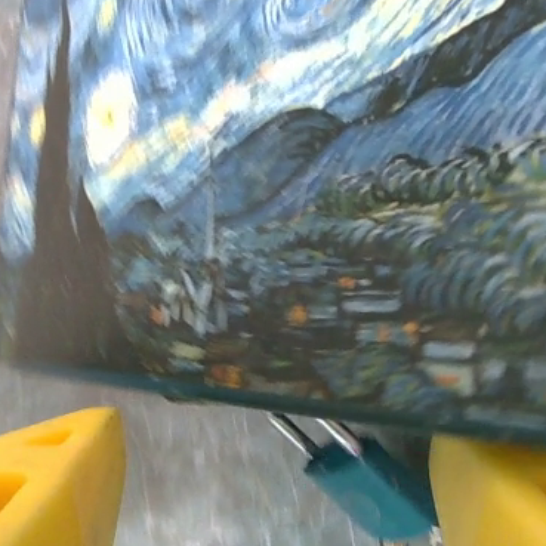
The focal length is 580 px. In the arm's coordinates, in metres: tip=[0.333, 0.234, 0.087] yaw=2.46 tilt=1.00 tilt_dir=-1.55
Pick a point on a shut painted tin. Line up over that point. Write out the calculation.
Shut painted tin: at (389, 133)
Where the gripper would land: (279, 436)
Gap right in the picture ≈ 0.026 m
Gap up in the picture ≈ 0.044 m
Picture right, in the arm's axes = (cos(yaw), sin(yaw)) = (cos(2.46), sin(2.46)) = (-0.777, 0.630)
Picture up, in the arm's axes = (-sin(yaw), cos(yaw)) = (-0.630, -0.777)
Move = gap right · picture right + gap up · picture up = 0.026 · (-0.777, 0.630) + 0.044 · (-0.630, -0.777) = (-0.048, -0.018) m
Goal = tip + move = (0.333, 0.234) + (-0.048, -0.018) = (0.285, 0.216) m
Distance to move = √((-0.048)² + (-0.018)²) = 0.051 m
Lined up before moving (within 0.02 m)? 0.051 ≥ 0.02, so no
